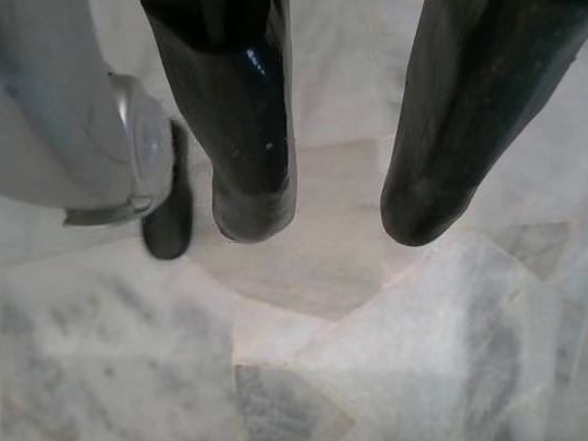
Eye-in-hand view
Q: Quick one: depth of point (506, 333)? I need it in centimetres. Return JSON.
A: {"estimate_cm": 63.1}
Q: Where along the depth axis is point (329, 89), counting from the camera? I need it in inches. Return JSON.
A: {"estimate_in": 24.4}
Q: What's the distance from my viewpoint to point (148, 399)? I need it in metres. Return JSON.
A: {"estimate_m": 0.597}
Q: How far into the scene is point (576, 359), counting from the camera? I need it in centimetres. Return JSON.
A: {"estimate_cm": 63.6}
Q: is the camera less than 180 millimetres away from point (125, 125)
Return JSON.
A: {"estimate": false}
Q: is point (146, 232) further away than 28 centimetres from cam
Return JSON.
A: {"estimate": true}
